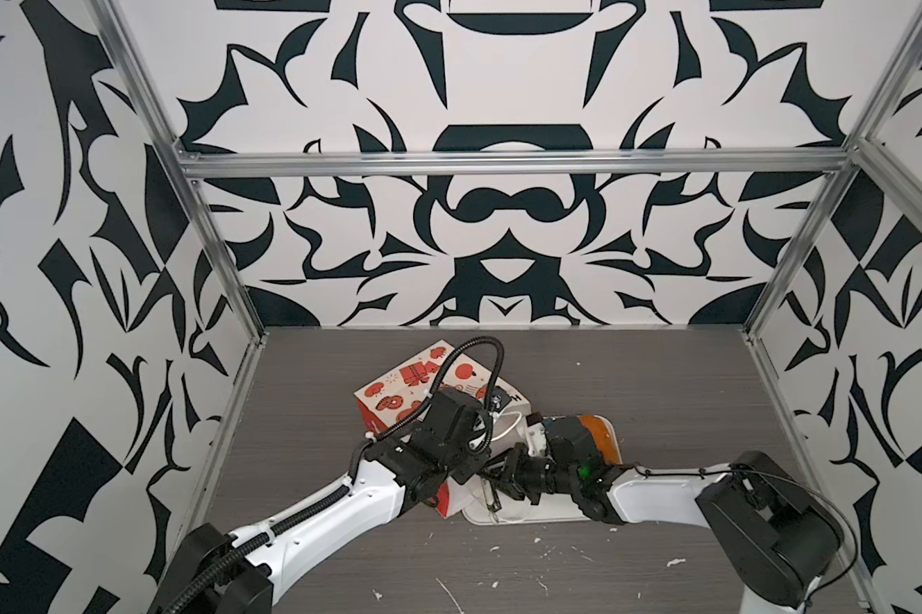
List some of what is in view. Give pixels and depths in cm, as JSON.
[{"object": "aluminium cage frame", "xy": [846, 157], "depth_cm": 93.4}]
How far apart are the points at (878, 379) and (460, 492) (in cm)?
73.3
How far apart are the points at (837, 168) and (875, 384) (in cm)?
39.7
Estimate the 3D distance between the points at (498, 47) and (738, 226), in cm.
59.7
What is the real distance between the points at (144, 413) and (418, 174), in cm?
63.8
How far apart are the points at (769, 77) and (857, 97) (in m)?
0.167
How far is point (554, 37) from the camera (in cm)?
81.0
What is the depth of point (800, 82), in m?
0.863
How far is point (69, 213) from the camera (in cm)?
71.0
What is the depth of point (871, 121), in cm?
88.0
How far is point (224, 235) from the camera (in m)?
1.076
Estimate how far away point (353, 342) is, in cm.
124.9
